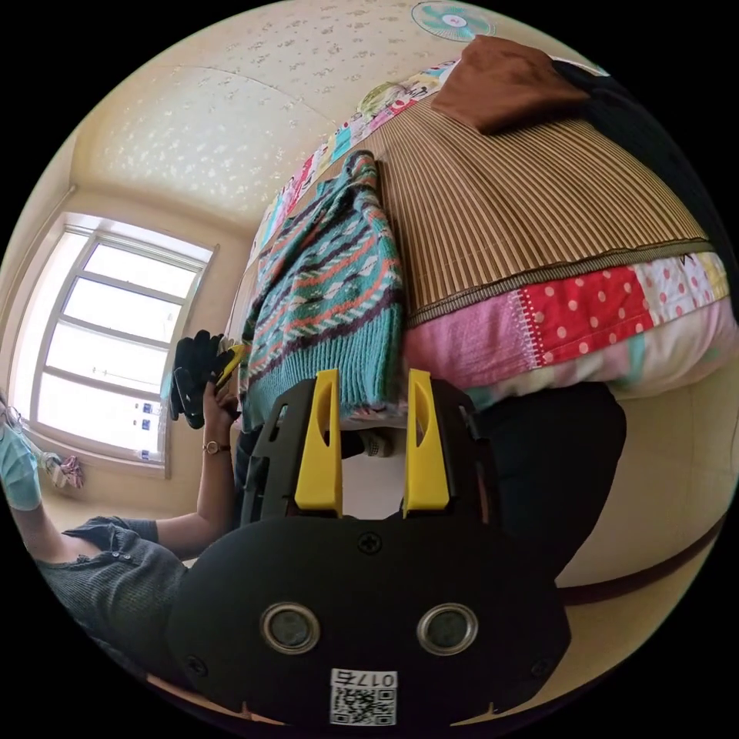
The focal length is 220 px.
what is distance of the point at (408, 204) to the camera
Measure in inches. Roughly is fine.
The point at (408, 204) sits about 9 in away.
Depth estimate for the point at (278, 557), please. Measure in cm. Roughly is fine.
About 4 cm from the camera.
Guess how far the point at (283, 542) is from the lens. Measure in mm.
44 mm from the camera.
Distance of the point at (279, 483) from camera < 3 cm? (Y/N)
N
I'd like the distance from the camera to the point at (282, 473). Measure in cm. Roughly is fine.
Close to 7 cm.
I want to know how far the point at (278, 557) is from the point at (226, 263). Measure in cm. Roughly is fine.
About 216 cm apart.
